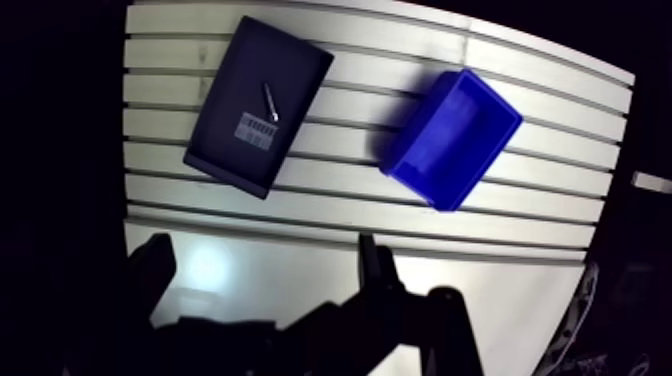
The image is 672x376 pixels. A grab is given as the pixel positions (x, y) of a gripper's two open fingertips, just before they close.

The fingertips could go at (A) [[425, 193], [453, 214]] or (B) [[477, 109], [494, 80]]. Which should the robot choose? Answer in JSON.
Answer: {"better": "B", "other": "off_balance"}

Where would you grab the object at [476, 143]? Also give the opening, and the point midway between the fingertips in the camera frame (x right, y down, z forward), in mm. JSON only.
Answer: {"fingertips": [[405, 106], [440, 128]], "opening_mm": 52, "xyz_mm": [112, -99, 455]}

